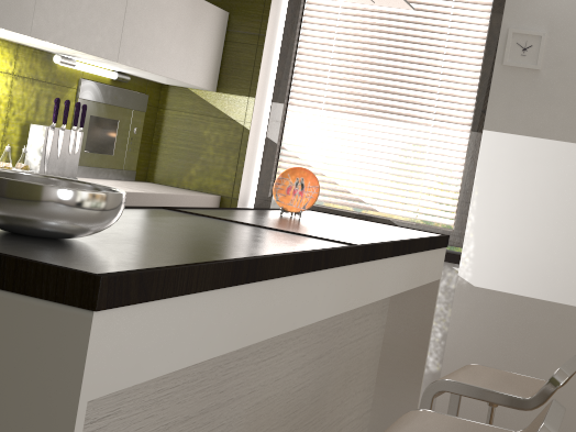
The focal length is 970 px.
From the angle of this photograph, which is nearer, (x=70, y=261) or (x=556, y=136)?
(x=70, y=261)

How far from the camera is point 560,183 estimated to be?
458 centimetres

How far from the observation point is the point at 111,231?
2148 millimetres

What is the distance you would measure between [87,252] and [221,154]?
11.7ft

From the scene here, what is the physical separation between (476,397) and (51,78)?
8.04ft

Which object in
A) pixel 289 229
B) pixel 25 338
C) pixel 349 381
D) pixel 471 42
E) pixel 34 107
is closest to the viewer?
pixel 25 338

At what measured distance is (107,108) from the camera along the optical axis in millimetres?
4882

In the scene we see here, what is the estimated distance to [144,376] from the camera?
1667mm

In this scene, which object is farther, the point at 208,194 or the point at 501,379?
the point at 208,194

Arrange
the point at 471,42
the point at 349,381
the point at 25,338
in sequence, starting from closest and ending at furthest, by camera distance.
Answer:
the point at 25,338 < the point at 349,381 < the point at 471,42

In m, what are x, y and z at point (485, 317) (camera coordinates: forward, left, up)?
(4.69, -0.96, -0.49)

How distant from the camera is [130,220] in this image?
97.6 inches

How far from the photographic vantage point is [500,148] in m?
4.67

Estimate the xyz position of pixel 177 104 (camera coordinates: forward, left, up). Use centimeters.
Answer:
(536, 60, 61)

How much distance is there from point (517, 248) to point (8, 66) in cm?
245

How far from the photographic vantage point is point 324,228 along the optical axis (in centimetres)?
341

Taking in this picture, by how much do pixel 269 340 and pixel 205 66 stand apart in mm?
2518

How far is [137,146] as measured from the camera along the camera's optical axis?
17.2 ft

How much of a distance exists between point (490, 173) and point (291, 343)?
1.97m

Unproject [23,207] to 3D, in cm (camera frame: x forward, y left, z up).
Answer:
(173, 46, 2)

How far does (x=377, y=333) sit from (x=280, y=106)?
164cm

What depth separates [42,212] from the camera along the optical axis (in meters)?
1.74
